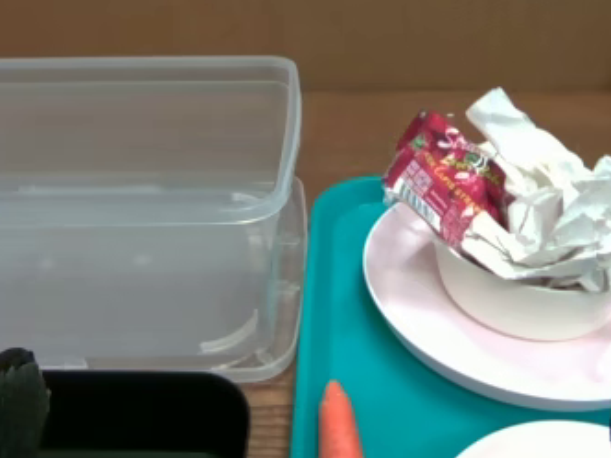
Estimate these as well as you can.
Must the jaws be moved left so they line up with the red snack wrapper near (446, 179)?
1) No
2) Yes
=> 1)
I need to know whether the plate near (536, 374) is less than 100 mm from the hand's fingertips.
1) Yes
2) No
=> 2)
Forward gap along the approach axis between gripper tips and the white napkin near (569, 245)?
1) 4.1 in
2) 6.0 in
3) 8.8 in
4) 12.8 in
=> 2)
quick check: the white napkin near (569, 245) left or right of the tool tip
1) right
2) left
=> 1)
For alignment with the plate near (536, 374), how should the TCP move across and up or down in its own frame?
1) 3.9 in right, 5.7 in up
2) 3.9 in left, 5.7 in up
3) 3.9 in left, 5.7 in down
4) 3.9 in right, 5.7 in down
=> 4)
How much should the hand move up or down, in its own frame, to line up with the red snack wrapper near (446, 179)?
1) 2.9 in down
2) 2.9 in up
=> 1)
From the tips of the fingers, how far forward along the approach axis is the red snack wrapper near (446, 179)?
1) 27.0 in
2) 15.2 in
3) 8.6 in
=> 3)
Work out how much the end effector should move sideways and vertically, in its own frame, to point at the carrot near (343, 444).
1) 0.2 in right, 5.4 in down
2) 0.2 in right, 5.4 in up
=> 1)
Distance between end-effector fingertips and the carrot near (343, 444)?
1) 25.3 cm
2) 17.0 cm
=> 2)
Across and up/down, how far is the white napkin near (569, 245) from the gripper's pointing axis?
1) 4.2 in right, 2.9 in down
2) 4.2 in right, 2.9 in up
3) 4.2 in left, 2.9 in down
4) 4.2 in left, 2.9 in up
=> 1)
